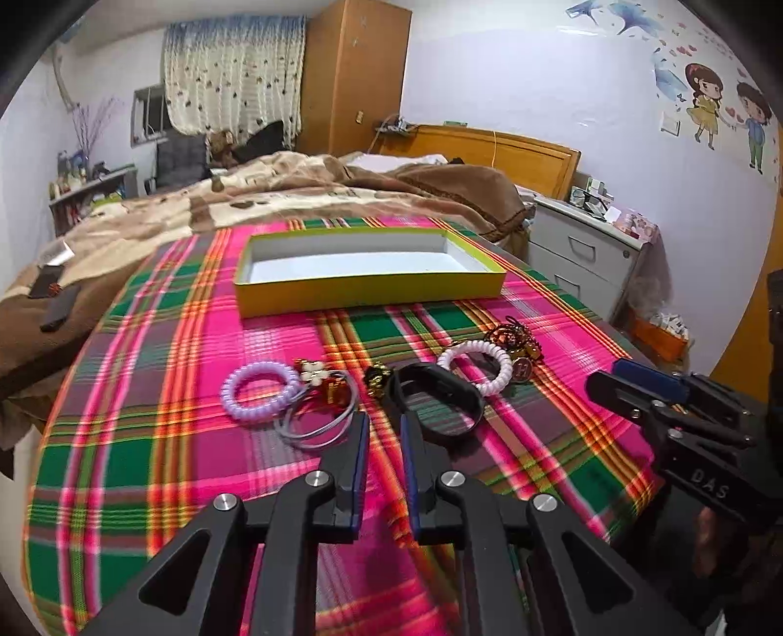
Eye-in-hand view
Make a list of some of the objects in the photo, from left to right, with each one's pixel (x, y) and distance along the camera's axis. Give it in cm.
- purple spiral hair tie: [294, 387]; 18.0 cm
- yellow box: [316, 269]; 34.1 cm
- black wristband: [449, 389]; 19.2 cm
- white spiral hair tie: [490, 388]; 19.8 cm
- wooden headboard: [548, 169]; 107.6 cm
- white drawer cabinet: [592, 261]; 77.6 cm

